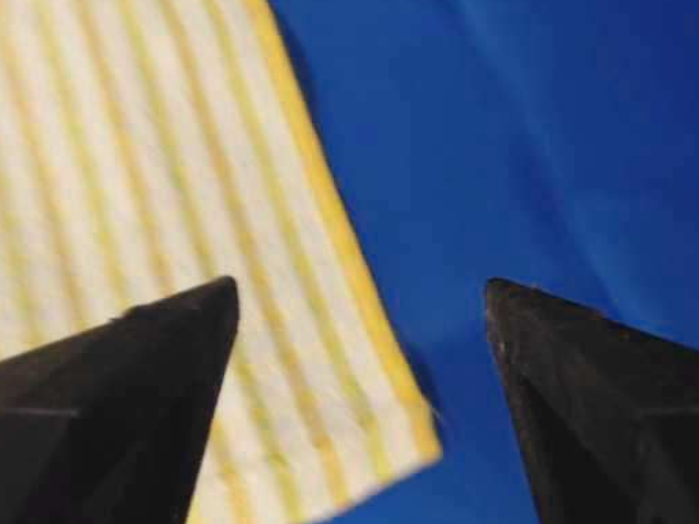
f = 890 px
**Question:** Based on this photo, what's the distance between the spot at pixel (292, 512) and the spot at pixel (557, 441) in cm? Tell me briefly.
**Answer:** Just about 14.3 cm.

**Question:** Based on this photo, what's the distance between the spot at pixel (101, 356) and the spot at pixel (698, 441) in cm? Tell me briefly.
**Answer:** Just about 6.7 cm.

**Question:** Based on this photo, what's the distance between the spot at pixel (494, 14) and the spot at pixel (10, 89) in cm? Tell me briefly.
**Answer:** Just about 17.1 cm.

